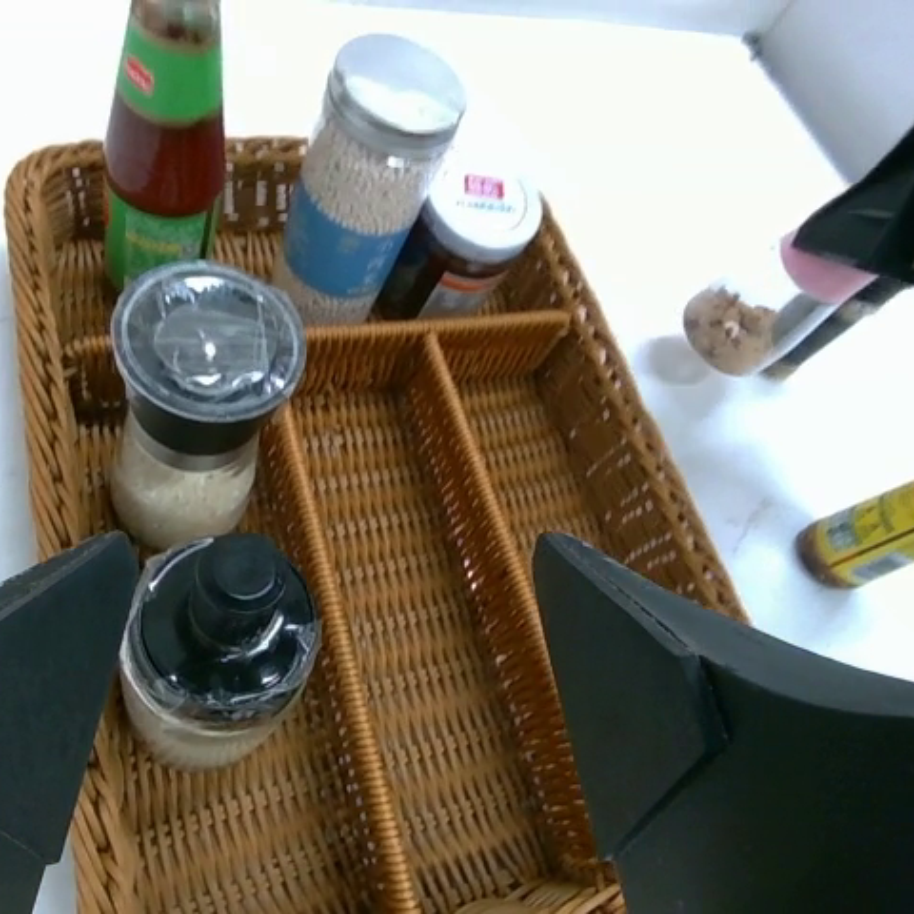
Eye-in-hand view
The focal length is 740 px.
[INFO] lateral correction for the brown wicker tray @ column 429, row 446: right
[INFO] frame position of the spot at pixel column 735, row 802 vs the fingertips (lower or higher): lower
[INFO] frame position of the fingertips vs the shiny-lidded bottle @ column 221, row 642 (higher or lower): higher
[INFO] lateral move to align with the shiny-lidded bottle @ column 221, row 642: left 0.032m
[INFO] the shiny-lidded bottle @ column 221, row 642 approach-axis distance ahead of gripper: 0.012m
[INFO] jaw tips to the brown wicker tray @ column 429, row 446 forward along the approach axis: 0.171m
